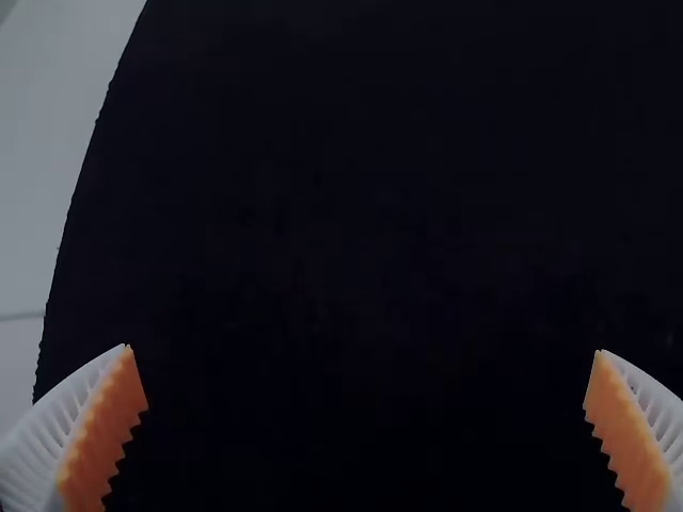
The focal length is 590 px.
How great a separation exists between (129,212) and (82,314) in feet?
0.202

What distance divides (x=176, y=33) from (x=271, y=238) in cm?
21.0

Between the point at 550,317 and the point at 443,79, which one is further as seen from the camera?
the point at 443,79

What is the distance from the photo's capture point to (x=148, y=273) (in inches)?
10.34

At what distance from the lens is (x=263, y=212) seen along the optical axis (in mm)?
273

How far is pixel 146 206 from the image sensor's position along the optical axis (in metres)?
0.285

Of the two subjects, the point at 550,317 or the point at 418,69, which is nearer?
the point at 550,317

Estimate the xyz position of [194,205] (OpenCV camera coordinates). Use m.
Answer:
(-0.086, -0.030, 0.281)

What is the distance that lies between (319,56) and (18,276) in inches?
8.72

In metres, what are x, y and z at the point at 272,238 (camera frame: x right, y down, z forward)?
(-0.043, -0.013, 0.264)

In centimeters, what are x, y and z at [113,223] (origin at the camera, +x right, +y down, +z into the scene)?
(-13.3, -2.3, 28.1)

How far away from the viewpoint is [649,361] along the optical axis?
0.681ft

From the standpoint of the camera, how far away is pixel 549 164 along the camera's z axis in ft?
0.877

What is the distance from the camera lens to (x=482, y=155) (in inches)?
10.82

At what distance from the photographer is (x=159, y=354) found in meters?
0.239

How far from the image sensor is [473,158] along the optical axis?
0.901ft

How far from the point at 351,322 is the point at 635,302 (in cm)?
11.9

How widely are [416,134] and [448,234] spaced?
63 mm

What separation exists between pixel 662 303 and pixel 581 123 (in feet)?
0.356

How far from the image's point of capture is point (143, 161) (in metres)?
0.304

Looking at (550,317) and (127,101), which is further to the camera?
(127,101)
